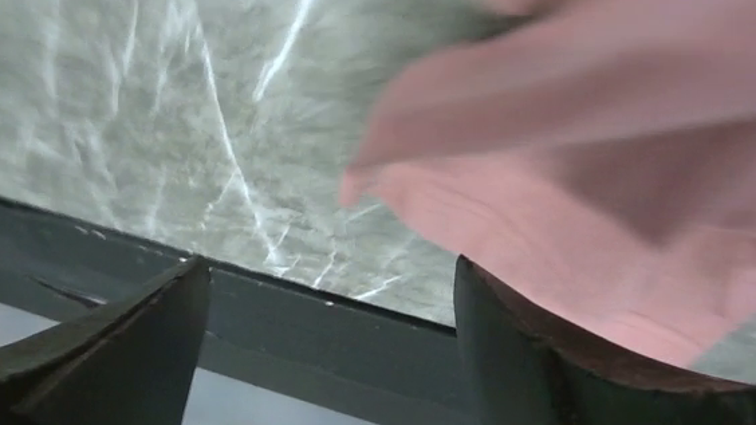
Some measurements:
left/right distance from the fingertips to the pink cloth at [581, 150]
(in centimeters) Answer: 7.7 centimeters to the right, roughly.
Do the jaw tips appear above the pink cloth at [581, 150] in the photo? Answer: No.
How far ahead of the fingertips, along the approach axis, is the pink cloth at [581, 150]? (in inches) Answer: Approximately 1.4 inches.
